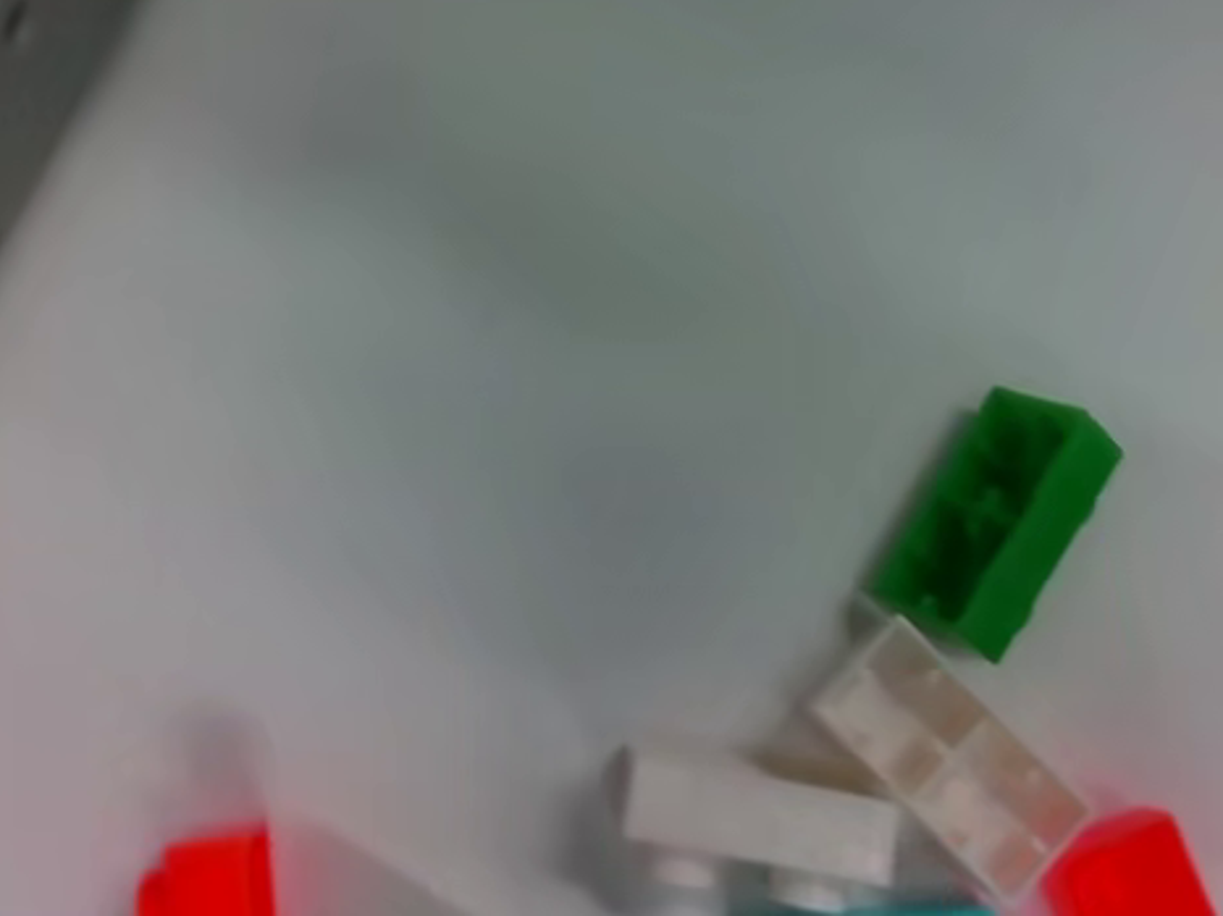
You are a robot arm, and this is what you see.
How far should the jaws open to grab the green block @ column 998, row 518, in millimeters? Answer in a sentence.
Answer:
Side to side, the width of the green block @ column 998, row 518 is about 20 millimeters.
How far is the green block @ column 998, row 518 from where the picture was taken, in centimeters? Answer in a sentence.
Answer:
From where the picture was taken, the green block @ column 998, row 518 is about 19.5 centimeters away.
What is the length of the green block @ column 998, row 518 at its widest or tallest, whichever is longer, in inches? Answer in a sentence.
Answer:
The longest visible dimension of the green block @ column 998, row 518 is 1.3 inches.
